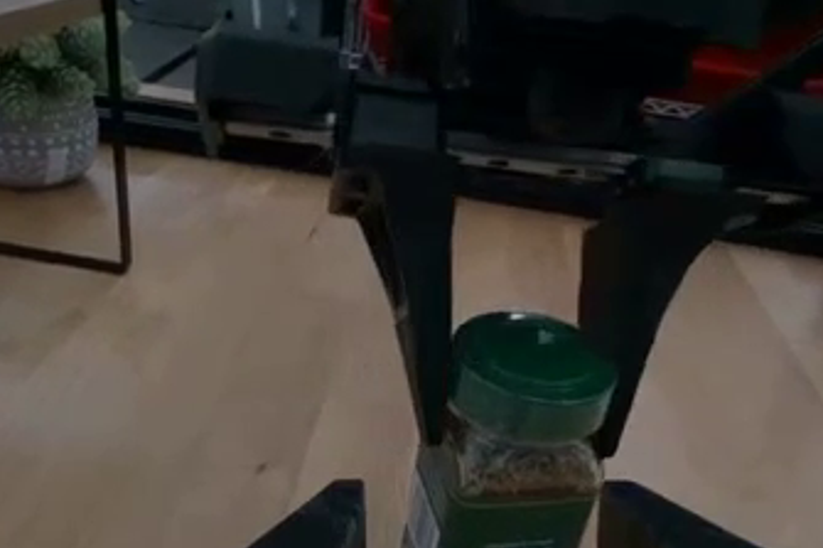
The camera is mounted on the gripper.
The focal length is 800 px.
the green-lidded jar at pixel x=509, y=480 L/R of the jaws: right
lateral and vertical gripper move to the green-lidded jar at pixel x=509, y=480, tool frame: right 1 cm, down 4 cm
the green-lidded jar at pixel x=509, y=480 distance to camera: 20 cm
